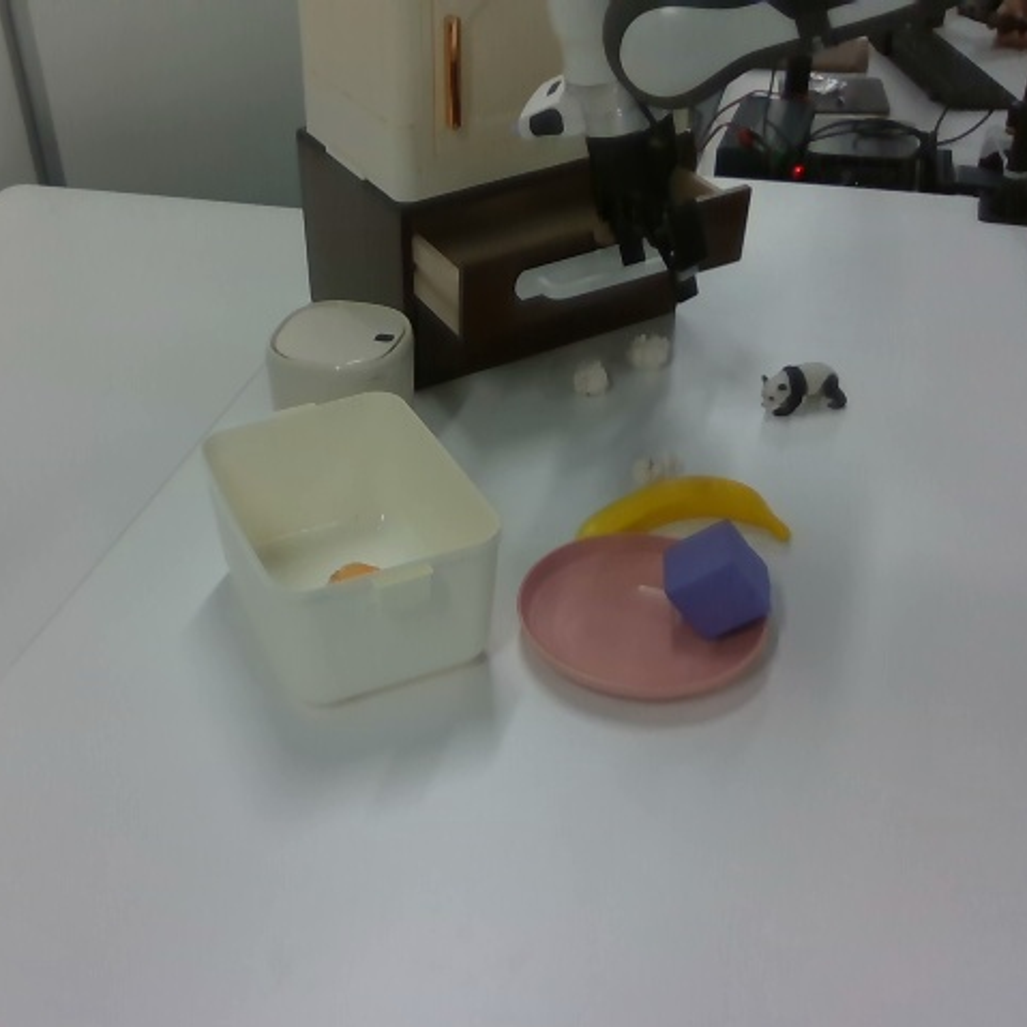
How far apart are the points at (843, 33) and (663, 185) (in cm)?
24.5
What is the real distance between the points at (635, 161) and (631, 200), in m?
0.062
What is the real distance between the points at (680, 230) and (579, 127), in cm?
12.2
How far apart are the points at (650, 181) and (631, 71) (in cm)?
17.7
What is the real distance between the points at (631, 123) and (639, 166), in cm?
4.3
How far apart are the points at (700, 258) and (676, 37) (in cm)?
25.1
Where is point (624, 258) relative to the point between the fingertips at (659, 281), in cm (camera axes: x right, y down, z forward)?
-2.6, -2.7, 2.6
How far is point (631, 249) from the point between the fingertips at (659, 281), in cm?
4.7
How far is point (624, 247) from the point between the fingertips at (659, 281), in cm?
5.0
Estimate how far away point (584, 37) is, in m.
1.039
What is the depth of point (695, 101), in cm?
96.1
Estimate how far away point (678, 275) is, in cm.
115.6
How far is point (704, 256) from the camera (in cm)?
112.8
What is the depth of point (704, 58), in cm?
92.2
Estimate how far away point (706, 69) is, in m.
0.928
